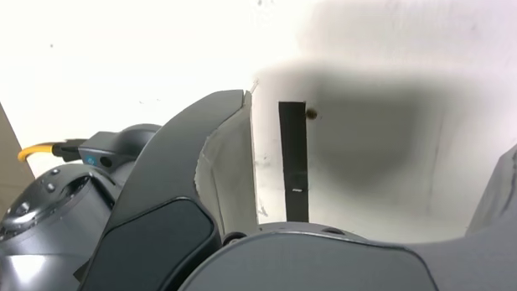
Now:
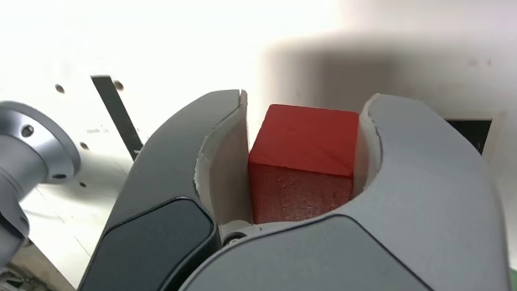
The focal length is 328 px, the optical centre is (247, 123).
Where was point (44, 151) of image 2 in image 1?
hidden
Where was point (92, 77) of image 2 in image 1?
[280, 102]
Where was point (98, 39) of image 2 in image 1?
[310, 61]
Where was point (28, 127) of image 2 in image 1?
hidden
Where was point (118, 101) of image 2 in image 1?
[301, 130]
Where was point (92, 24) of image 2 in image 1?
[311, 45]
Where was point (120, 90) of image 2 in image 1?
[309, 119]
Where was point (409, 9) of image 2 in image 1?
out of view
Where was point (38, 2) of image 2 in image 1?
[253, 16]
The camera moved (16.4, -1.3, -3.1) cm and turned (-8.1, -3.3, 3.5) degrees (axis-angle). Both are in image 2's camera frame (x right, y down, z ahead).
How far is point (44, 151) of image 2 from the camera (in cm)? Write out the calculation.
In image 1: hidden, so can't triangulate
Estimated depth: about 31.7 cm
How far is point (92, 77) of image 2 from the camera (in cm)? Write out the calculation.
In image 1: (280, 102)
Lens distortion: small
With the camera's turn undone = (280, 102) rotated by (8.1, 3.3, -3.5) degrees = (297, 52)
Parallax in x = 297 - 92 = 205 px
Pixels from centre = 297 - 247 = 50 px
Depth = (focal length * move right - pixels from centre * move ahead) / parallax = (328 * 16.4 - 50 * (-3.1)) / 205 = (5379.2 - (-155)) / 205 = 5534.2 / 205 = 27.0 cm
